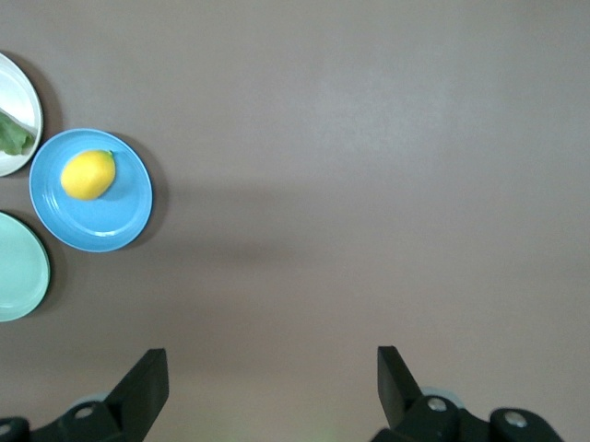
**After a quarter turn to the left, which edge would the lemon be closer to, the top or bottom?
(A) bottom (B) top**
(A)

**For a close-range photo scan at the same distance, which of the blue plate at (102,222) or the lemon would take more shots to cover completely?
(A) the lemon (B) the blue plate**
(B)

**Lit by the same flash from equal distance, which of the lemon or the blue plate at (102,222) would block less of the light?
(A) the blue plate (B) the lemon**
(B)

